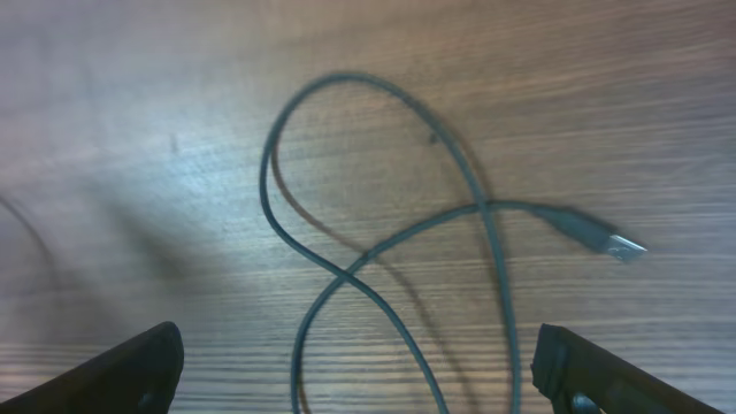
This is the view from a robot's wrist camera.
For this image, is the surface at x=422, y=176 less than 10 cm away from the camera?
No
What depth does the camera see the surface at x=63, y=131 at? No need to be exact.
Approximately 26 cm.
What's the distance from my viewpoint to the surface at x=214, y=291? No need to be exact.
Estimated at 24 cm.
Please give distance of the surface at x=629, y=185 from the surface at x=713, y=85. No need to be exact.
Somewhere around 6 cm.
